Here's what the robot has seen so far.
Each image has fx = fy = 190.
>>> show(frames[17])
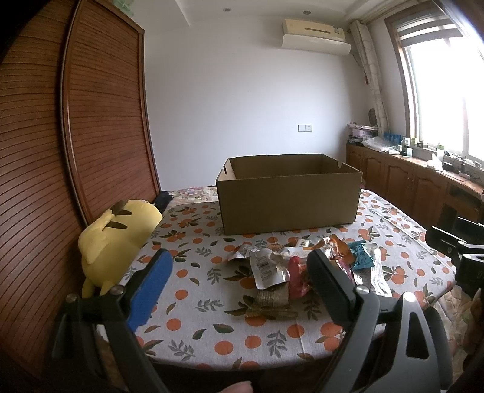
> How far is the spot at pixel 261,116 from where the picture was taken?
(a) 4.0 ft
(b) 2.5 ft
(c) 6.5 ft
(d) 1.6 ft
c
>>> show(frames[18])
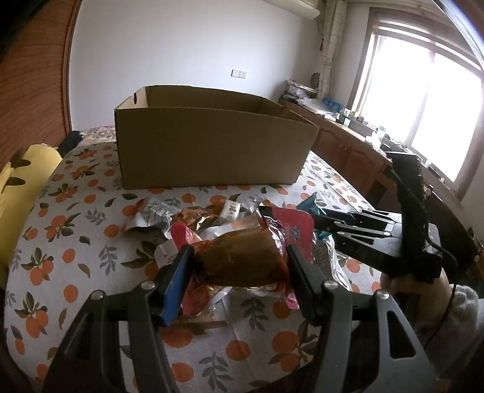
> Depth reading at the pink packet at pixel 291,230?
0.4 ft.
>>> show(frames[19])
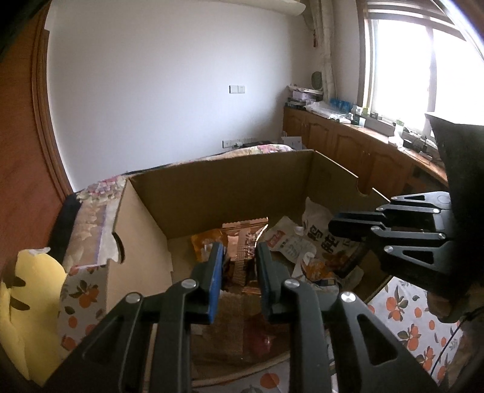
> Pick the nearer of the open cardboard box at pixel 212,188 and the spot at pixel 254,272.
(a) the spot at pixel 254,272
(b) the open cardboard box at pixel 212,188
a
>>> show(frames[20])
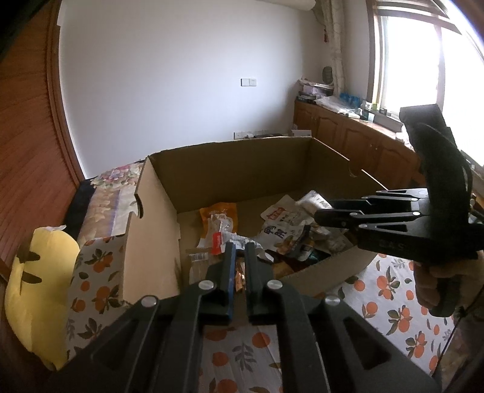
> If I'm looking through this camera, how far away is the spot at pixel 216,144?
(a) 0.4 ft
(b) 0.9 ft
b
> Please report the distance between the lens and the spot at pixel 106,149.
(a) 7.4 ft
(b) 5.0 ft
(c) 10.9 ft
b
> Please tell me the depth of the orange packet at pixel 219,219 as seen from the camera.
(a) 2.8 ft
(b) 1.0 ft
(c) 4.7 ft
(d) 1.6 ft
b
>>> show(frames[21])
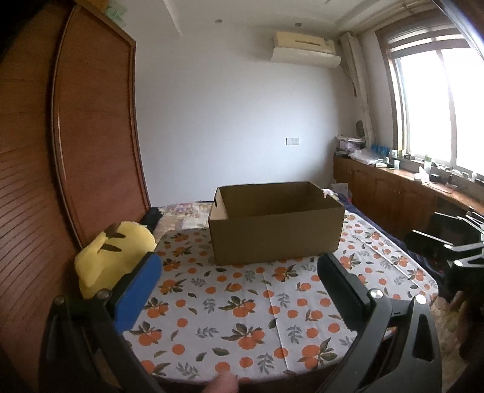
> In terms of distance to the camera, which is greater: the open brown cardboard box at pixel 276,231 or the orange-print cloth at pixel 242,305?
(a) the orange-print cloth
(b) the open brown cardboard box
b
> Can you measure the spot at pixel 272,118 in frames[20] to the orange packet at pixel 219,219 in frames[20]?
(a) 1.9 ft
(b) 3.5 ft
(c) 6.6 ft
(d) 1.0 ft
c
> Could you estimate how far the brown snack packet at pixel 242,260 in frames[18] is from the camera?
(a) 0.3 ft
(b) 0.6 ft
a
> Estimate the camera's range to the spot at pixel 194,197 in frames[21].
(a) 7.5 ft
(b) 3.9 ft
a
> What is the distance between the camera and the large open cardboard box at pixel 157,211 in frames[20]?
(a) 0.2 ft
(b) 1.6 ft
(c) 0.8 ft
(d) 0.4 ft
c
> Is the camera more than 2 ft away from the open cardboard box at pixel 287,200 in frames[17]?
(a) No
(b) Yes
a
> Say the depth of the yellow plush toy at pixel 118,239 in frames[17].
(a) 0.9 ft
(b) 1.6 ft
b
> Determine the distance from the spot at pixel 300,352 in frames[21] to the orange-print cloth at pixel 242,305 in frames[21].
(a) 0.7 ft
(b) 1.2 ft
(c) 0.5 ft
c
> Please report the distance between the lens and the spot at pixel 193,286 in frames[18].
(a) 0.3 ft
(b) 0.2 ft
a
